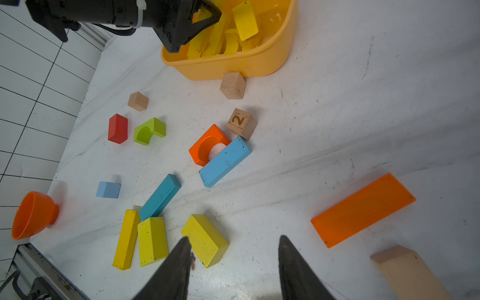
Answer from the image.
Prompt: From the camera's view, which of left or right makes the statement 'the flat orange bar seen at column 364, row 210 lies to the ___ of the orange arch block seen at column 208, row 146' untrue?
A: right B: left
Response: B: left

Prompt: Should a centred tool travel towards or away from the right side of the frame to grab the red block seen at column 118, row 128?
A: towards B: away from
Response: B: away from

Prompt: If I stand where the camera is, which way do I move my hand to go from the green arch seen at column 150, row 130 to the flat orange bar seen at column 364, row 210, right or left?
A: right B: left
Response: A: right

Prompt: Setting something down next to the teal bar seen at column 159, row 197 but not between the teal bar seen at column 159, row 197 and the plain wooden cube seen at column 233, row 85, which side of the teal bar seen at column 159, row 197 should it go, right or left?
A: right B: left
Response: B: left

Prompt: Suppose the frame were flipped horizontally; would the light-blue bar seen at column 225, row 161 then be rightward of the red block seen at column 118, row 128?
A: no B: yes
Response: A: no

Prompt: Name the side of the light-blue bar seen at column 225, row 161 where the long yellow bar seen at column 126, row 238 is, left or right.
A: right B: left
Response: B: left

